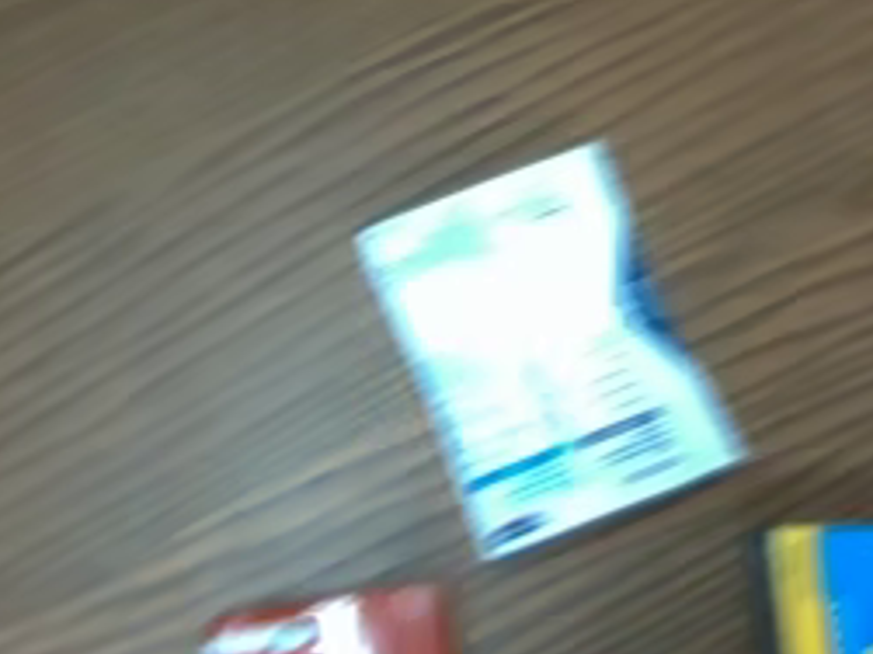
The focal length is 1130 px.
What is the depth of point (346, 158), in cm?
40.8
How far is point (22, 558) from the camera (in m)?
0.376
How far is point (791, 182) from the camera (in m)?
0.392
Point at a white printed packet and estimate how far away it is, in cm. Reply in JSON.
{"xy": [579, 415], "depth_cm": 33.9}
